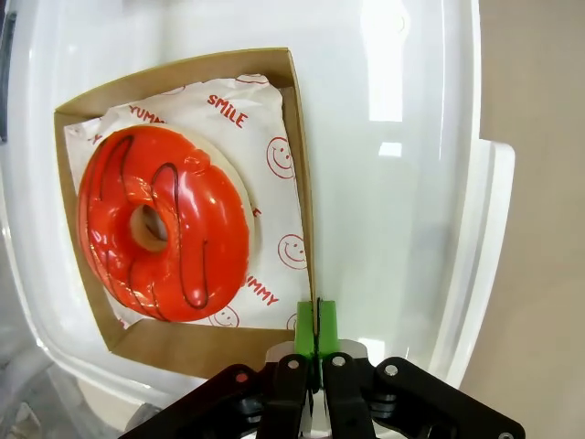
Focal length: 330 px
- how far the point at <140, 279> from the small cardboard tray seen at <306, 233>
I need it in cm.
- Straight line: 7.7 cm.
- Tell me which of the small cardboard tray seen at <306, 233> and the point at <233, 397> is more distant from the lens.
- Farther: the small cardboard tray seen at <306, 233>
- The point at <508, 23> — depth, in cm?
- Roughly 11.2 cm.
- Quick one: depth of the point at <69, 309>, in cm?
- The depth is 21.3 cm.
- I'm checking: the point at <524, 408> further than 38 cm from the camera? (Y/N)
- N
